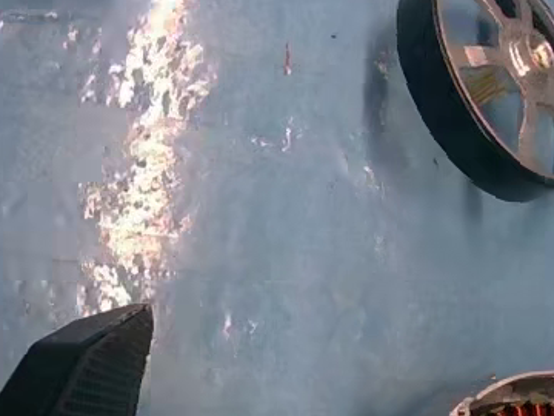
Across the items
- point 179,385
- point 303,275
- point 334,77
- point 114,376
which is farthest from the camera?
point 334,77

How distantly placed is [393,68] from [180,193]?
9.5 centimetres

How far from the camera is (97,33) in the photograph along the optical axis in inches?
7.29

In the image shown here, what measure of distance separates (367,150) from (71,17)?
0.10m

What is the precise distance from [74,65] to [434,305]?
0.13 m

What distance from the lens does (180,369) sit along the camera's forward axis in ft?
0.53

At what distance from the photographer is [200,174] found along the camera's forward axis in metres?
0.18

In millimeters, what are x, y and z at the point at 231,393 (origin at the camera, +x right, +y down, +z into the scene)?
(-13, 51, 165)

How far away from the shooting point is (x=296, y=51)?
21.0cm

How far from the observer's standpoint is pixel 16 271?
0.509 feet

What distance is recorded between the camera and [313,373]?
175mm

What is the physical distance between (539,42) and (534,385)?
12.2 cm

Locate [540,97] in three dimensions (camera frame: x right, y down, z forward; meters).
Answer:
(0.091, -0.038, 0.210)

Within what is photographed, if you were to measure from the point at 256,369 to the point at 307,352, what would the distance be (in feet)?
0.05

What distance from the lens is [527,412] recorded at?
0.16m

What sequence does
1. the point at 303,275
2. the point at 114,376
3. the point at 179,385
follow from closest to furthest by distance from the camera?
the point at 114,376
the point at 179,385
the point at 303,275

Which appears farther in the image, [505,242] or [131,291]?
[505,242]

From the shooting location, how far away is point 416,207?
0.682 ft

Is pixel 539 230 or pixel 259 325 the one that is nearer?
pixel 259 325

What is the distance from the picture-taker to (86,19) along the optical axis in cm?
18.6

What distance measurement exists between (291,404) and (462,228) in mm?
88

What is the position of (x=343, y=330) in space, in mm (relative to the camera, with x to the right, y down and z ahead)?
(20, 37, 183)

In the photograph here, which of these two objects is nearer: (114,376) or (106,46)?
(114,376)
